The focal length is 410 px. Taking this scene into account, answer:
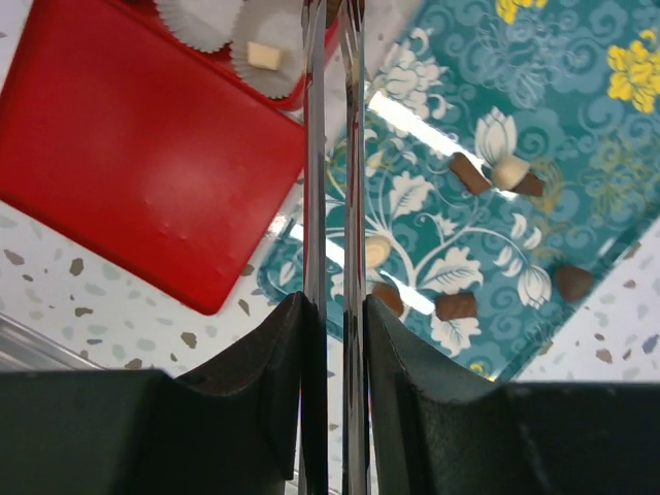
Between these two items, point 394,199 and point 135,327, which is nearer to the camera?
point 394,199

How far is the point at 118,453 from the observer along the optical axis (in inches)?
1.20

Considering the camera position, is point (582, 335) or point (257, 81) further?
point (582, 335)

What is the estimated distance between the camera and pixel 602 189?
0.348 meters

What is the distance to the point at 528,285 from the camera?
14.80 inches

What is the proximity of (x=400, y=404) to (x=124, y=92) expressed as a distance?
1.230 feet

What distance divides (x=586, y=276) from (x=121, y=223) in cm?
42.2

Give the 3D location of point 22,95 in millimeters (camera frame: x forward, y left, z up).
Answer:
(346, 273, 137)

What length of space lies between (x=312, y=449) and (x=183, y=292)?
1.031ft

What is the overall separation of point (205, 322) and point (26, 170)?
213 millimetres

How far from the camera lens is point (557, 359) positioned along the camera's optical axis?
1.320ft

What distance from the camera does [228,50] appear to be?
1.039 ft

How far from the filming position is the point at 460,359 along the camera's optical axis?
0.401m

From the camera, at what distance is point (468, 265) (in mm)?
372

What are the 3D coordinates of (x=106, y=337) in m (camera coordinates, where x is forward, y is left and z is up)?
(0.412, 0.237, -0.086)

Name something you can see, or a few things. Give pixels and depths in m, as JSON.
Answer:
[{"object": "teal flowered tray", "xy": [578, 93], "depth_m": 0.327}, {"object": "red lid", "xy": [134, 155], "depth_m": 0.357}]

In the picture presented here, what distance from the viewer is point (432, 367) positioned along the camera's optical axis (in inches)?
3.13

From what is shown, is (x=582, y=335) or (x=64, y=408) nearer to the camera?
(x=64, y=408)
